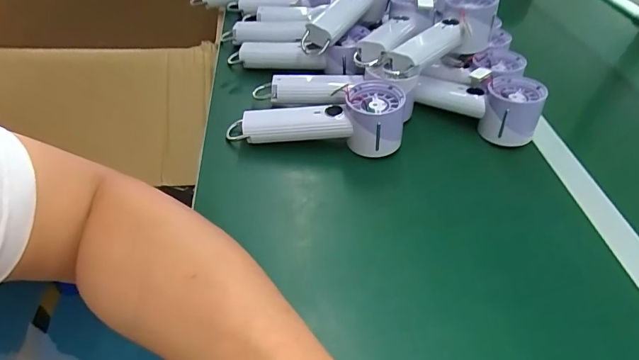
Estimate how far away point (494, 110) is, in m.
0.446
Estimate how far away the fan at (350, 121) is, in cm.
43.5
